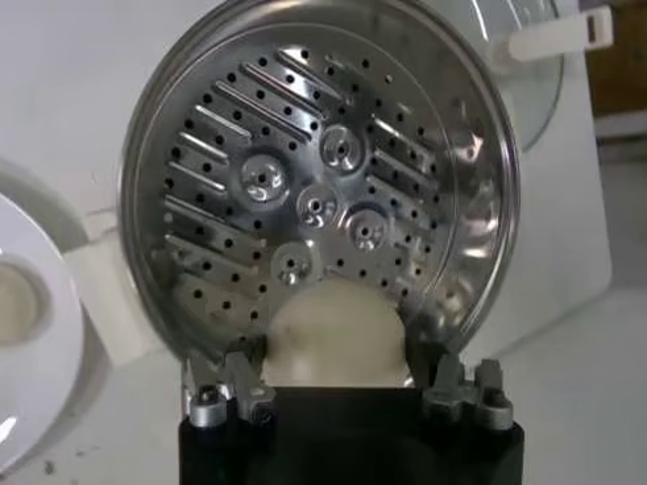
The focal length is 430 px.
1. Does pixel column 236, row 21 appear deeper in the image than pixel column 424, row 258?
no
2. How far does the camera sit from pixel column 583, row 330 in meters?
I'd estimate 0.671m.
3. From pixel column 424, row 258, how far is pixel column 596, row 345 in meters?
roughly 0.406m
4. camera to pixel column 596, row 345 distance pls
In meters, please.
Pixel column 596, row 345 sits about 0.629m away.
5. Give an estimate of the distance between pixel column 596, row 276 and pixel column 203, row 442. In meters, please.
approx 0.772m
6. How far does the camera sit from pixel column 203, row 442 in meters?
Maybe 0.131m.
